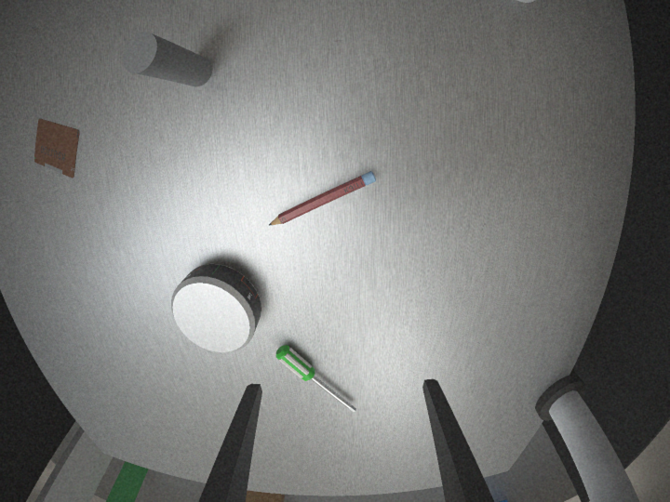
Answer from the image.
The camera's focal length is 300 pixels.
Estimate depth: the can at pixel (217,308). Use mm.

249 mm or so.

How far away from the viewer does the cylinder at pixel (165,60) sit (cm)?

13.9 cm from the camera.

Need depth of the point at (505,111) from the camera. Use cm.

I'd say 21.3 cm.

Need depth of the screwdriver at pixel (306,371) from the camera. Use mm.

299 mm, roughly.

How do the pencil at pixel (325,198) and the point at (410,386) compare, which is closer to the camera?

It's the pencil at pixel (325,198).

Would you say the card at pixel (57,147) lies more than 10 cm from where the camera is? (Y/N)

Y.

